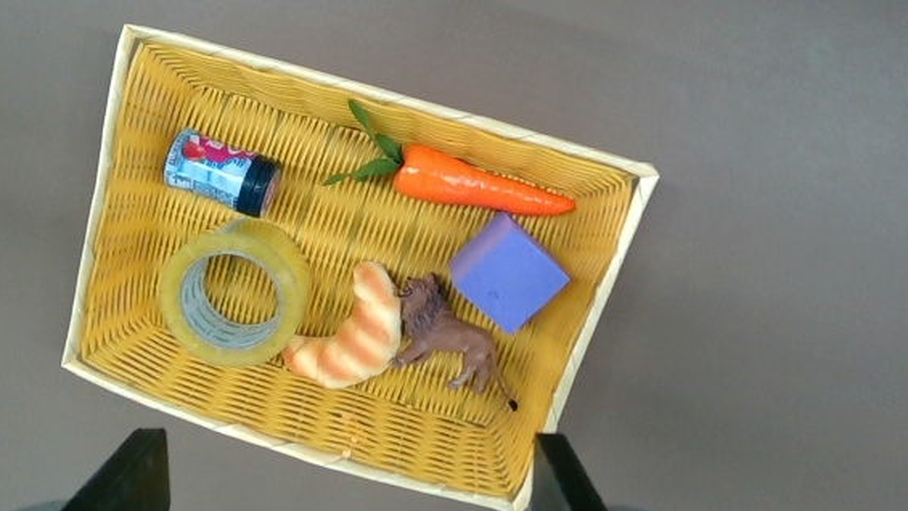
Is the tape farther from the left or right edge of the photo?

right

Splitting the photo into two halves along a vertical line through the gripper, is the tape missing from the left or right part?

right

